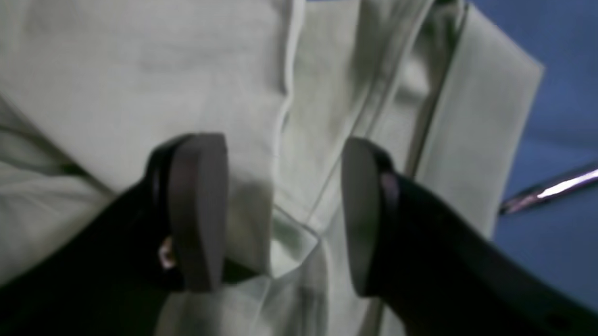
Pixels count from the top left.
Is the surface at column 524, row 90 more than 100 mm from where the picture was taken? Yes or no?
Yes
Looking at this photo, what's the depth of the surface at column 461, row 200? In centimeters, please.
16.4
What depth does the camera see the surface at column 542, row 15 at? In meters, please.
0.179
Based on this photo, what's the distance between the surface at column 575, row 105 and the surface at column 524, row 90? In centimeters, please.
4.0
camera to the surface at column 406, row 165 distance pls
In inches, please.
6.8
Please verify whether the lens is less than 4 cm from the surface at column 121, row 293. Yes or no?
No
